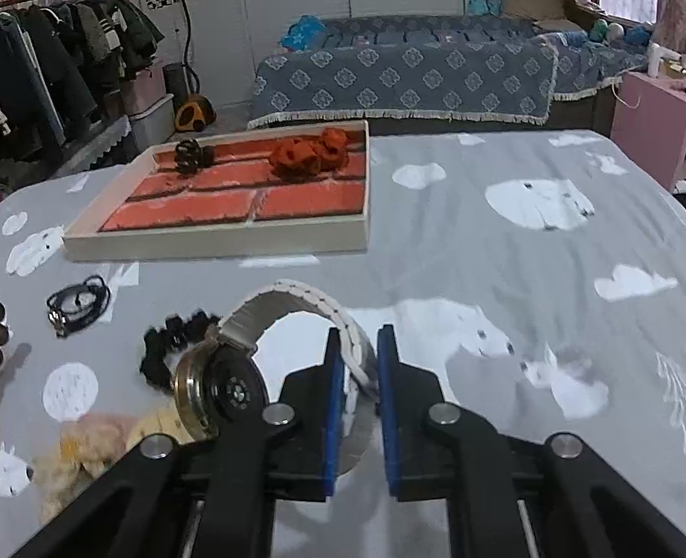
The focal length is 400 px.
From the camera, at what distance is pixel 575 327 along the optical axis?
238mm

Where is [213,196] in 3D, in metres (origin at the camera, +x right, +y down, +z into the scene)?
(-0.153, -0.095, 0.447)

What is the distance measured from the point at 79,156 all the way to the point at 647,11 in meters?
3.913

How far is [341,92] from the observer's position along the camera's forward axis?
1465 millimetres

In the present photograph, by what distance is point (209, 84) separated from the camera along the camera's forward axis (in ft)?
10.565

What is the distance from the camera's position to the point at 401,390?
8.9cm

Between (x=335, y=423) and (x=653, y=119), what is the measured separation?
1.857 meters

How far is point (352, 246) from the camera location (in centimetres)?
33.5

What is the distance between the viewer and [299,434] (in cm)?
7.9

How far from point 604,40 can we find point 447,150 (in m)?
2.795

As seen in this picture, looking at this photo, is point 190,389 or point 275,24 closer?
point 190,389

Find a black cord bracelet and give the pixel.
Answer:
(79, 303)

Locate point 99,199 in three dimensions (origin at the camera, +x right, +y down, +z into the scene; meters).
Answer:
(-0.303, -0.090, 0.420)

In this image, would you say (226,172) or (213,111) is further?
(213,111)

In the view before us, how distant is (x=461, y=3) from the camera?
2.750 meters

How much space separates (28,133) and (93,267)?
1.624 meters

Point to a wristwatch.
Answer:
[222, 384]

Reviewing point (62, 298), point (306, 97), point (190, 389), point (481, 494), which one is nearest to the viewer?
point (481, 494)

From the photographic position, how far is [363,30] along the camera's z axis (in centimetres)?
270.5
